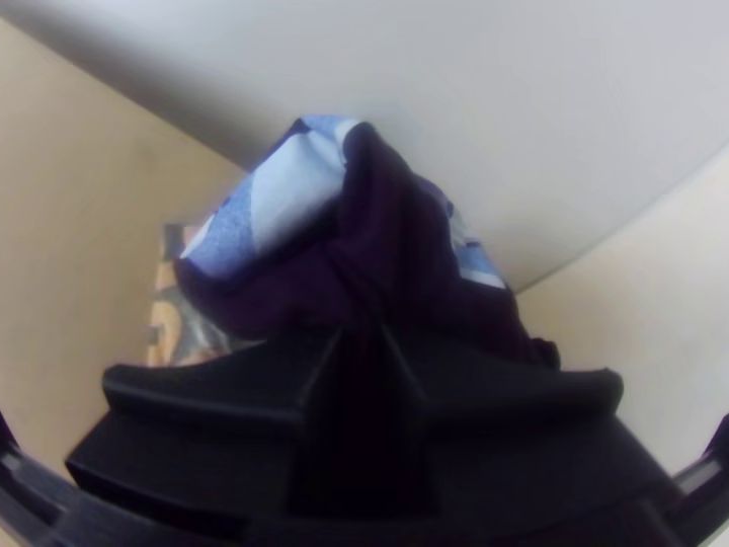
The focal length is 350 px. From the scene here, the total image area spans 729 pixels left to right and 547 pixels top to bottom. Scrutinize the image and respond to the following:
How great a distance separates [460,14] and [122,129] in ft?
1.147

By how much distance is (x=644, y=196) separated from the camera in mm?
407

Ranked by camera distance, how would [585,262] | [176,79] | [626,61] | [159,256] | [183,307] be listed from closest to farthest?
[183,307] < [159,256] < [626,61] < [176,79] < [585,262]

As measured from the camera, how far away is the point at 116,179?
200 millimetres

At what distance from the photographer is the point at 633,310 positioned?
43.9 cm

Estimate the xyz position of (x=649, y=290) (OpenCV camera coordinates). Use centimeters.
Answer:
(45.2, 4.3, 41.7)

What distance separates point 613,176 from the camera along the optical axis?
1.304 feet

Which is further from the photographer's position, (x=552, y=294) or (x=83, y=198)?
(x=552, y=294)

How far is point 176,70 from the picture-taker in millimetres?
382

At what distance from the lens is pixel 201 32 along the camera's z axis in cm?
33.4

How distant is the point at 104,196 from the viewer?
190 millimetres

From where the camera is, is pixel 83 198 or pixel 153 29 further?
pixel 153 29

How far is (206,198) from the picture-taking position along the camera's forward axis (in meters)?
0.240

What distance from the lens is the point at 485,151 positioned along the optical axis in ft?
1.374

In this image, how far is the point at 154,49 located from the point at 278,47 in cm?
20.5

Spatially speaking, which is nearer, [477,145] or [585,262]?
[477,145]

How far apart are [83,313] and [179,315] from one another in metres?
0.075

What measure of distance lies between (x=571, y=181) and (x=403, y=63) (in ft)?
0.948

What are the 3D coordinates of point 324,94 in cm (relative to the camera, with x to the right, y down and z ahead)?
(-5.1, -22.2, 39.3)

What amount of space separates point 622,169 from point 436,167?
28.3 cm

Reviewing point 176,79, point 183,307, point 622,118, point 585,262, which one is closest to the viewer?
point 183,307

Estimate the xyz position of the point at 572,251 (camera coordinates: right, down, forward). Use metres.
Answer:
(0.367, -0.029, 0.536)

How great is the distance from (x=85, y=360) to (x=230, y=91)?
397 millimetres
